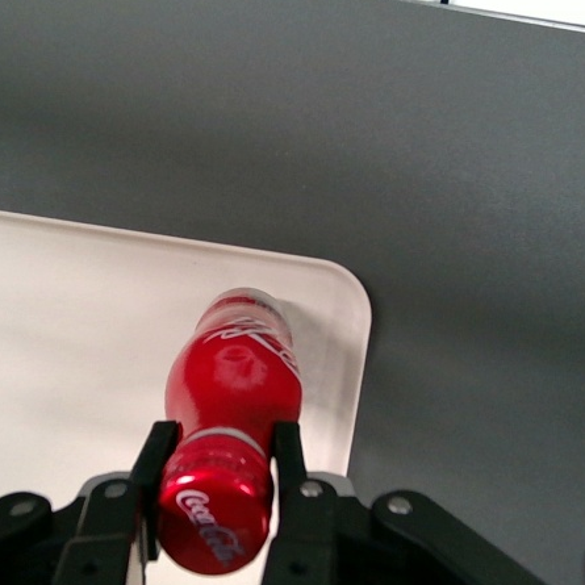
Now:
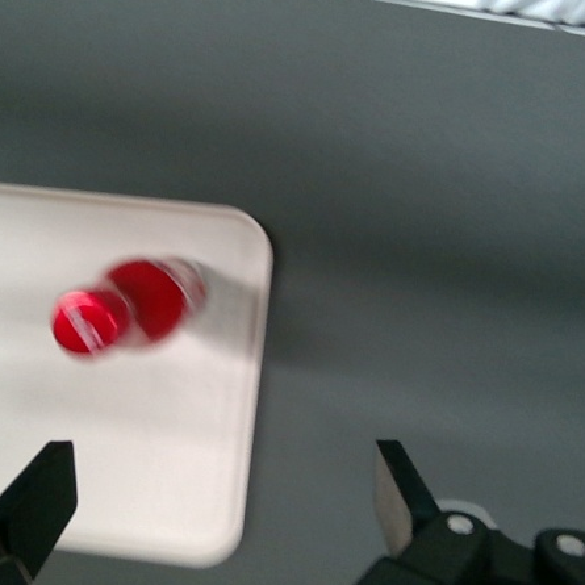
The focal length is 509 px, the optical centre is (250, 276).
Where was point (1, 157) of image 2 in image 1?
[64, 189]
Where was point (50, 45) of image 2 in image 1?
[127, 65]
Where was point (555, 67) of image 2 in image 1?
out of view
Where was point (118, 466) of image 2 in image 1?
hidden
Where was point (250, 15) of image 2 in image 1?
[361, 37]
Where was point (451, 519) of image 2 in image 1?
on the gripper
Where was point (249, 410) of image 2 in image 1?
hidden
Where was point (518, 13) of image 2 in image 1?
out of view
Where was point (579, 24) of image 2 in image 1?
out of view
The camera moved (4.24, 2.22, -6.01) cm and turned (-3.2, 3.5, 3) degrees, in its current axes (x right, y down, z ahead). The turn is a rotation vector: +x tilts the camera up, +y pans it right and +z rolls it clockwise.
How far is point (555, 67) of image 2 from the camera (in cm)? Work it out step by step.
In image 1: out of view, so can't triangulate
Depth by eye ~ 36.7 cm
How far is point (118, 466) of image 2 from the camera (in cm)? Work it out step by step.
In image 1: hidden, so can't triangulate
Depth by eye ~ 38.6 cm
